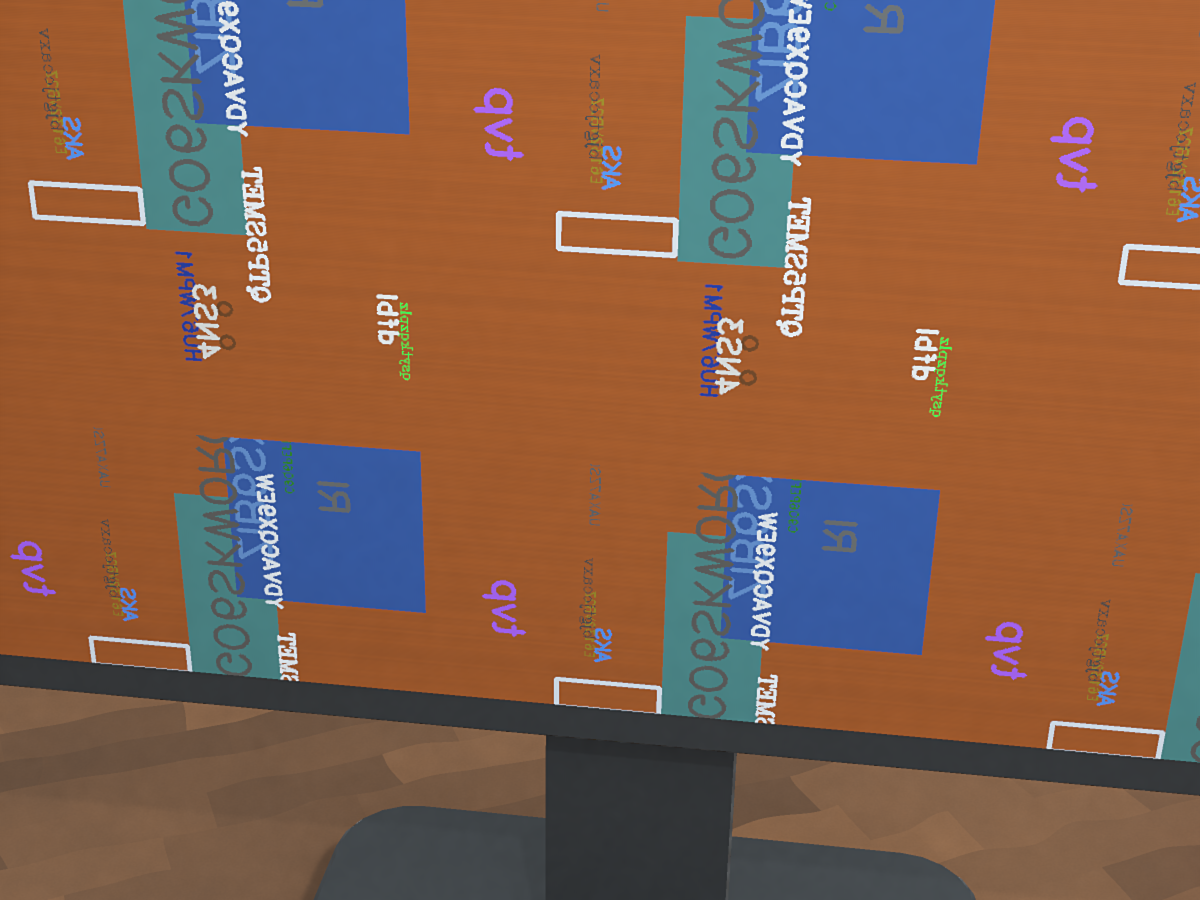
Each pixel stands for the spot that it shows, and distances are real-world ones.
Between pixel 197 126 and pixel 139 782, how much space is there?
309 millimetres

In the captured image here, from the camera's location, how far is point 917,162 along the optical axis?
16.37 inches

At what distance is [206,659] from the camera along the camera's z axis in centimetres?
50.7

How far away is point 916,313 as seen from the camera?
1.418ft

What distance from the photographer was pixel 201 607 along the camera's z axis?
1.638 ft

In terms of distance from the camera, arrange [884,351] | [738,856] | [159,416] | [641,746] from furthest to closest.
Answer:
[738,856] > [641,746] > [159,416] > [884,351]

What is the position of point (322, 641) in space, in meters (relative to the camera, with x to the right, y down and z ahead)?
(-0.078, 0.054, 0.499)

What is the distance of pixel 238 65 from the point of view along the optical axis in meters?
0.428

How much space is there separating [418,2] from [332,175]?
0.162 ft

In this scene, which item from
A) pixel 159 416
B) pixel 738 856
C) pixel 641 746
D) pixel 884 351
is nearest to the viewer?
pixel 884 351

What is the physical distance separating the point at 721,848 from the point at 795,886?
0.082m

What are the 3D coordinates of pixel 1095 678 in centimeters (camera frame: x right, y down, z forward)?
(13.2, 6.1, 47.0)

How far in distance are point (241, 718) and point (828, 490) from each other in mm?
325

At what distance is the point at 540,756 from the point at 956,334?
0.303 metres

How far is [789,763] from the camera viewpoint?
0.673 m

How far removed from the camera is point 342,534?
0.482 m

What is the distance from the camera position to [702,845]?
524 mm

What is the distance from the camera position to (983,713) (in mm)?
480

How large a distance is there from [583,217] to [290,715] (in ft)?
1.087

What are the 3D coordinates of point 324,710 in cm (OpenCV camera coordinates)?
(-8.0, 7.5, 51.0)

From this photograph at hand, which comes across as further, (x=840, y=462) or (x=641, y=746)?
(x=641, y=746)

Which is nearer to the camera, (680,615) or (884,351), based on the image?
(884,351)

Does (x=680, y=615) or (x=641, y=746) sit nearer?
(x=680, y=615)
